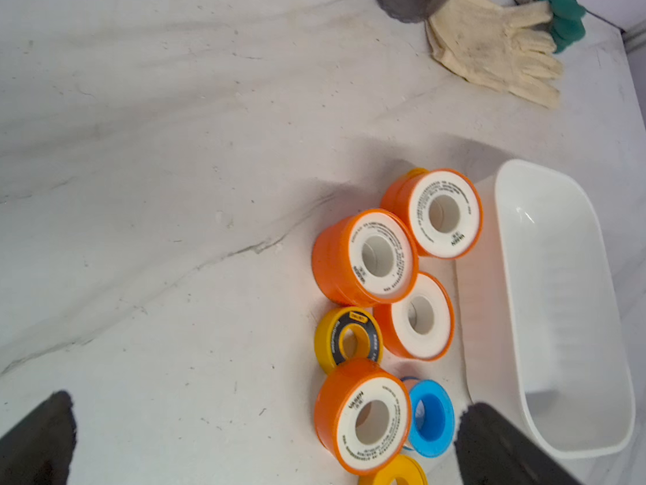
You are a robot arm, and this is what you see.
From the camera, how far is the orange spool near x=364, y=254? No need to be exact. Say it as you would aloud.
three hundred twenty-nine millimetres
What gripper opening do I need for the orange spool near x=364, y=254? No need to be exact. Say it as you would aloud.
eighty-five millimetres
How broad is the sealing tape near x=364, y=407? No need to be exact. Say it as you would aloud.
seventy millimetres
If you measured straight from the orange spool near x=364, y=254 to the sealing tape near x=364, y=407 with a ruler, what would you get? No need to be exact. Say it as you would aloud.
one hundred thirteen millimetres
